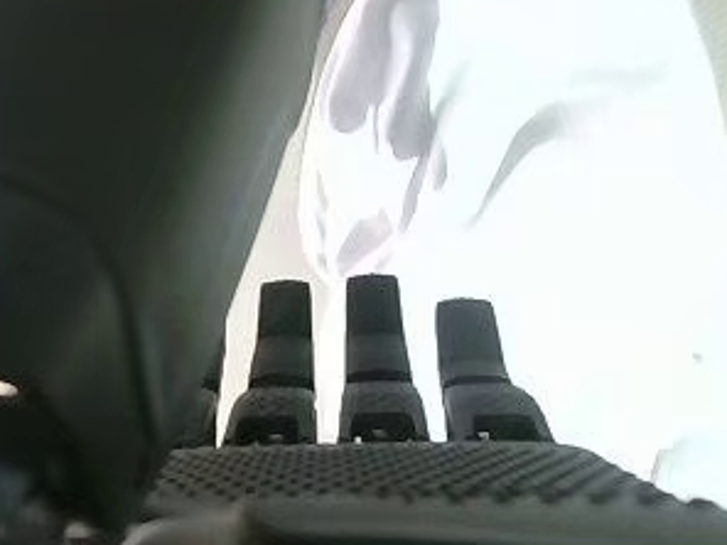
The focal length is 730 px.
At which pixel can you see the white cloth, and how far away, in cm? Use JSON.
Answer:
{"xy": [539, 131], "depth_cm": 31.2}

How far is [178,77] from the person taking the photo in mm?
58

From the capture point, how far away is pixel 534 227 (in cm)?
33.0

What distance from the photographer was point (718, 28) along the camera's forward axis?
11.09 inches

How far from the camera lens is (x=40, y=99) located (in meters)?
0.053

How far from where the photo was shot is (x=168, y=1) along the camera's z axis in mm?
60

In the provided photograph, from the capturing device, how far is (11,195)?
49 mm

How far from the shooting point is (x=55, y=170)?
0.167ft

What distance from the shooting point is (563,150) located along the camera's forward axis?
31.4 cm
